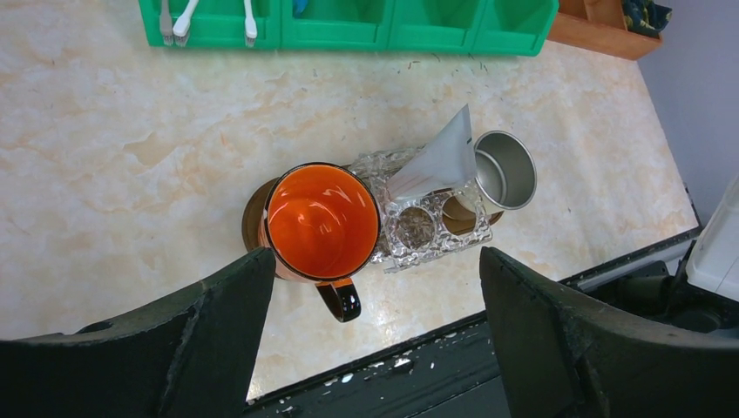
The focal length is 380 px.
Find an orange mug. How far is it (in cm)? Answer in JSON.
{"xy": [319, 225], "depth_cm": 35.5}
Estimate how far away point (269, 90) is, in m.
0.402
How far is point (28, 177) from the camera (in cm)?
30.7
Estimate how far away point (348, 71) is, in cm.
44.2
